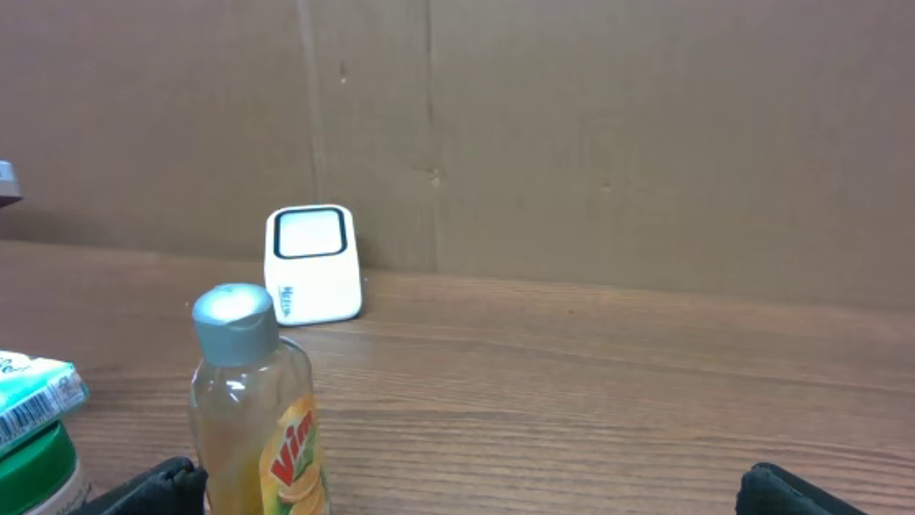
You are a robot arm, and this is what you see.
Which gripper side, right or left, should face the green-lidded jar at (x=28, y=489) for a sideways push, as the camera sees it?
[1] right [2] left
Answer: [2]
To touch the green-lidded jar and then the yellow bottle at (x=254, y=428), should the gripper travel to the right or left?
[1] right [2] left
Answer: [1]
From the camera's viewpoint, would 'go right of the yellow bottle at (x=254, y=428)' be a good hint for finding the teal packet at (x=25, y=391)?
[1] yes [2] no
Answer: [2]
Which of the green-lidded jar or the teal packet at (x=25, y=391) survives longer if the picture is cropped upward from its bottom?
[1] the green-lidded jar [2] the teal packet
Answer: [2]
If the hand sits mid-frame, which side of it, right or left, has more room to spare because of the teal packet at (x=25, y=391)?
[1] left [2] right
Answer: [2]
